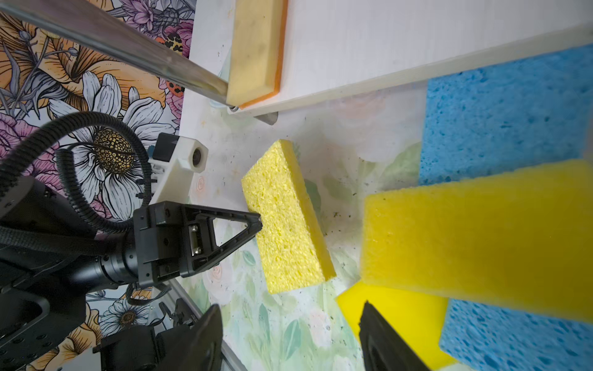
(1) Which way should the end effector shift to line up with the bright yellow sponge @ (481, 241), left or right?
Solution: right
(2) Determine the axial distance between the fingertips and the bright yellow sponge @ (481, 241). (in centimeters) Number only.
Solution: 3.1
